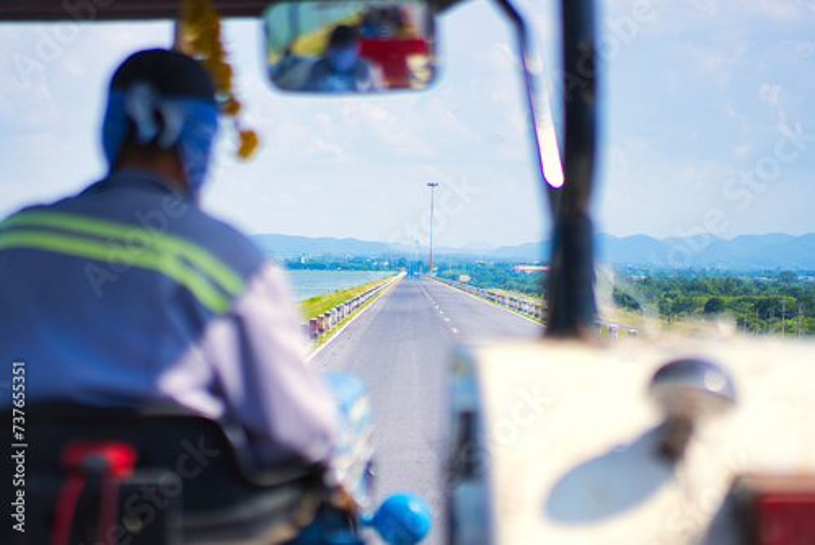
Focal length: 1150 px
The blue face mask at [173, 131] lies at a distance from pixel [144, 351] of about 0.38 m.
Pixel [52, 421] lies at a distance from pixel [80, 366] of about 0.10 m.
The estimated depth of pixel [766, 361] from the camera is 1.93 m.
